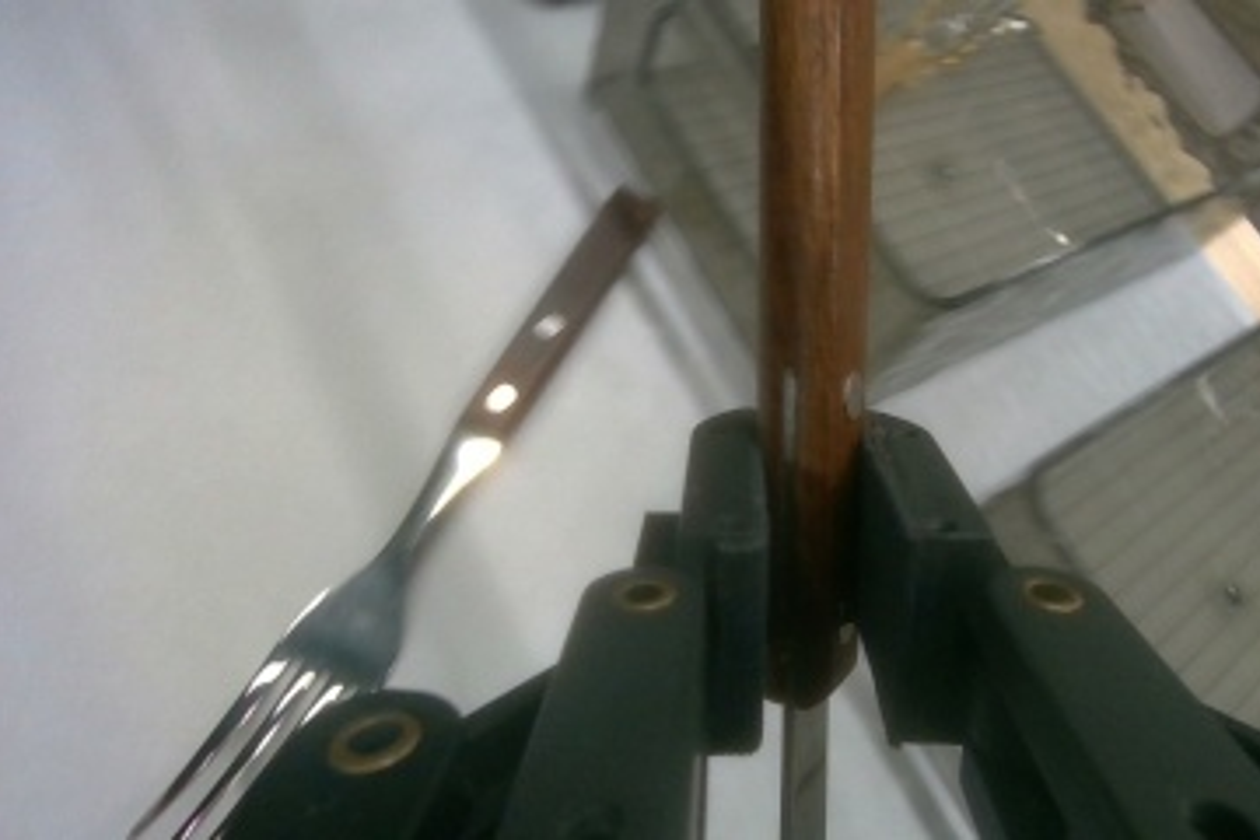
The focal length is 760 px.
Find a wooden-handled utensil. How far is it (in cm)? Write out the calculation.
Location: (820, 264)
Edge pixels: (761, 419), (862, 419)
Size in the image = 862 - 761 = 101 px
True size ≈ 1.2 cm
Depth = focal length · true size / size in the image = 760 · 1.2 / 101 = 9.0 cm
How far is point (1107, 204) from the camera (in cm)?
34.6
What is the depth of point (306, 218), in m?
0.213
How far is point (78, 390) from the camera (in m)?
0.176
